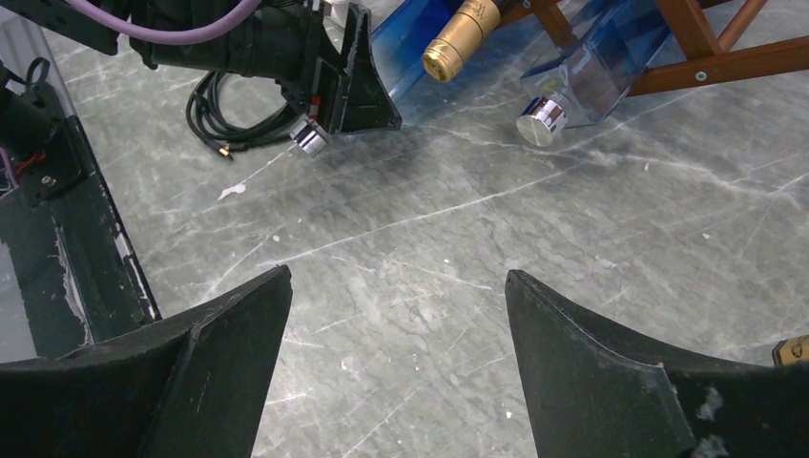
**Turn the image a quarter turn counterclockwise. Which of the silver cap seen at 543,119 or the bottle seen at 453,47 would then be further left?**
the bottle

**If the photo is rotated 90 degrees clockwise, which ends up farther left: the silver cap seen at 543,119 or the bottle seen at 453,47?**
the silver cap

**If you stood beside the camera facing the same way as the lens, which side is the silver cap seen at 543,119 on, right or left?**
right

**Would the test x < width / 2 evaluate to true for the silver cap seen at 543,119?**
no

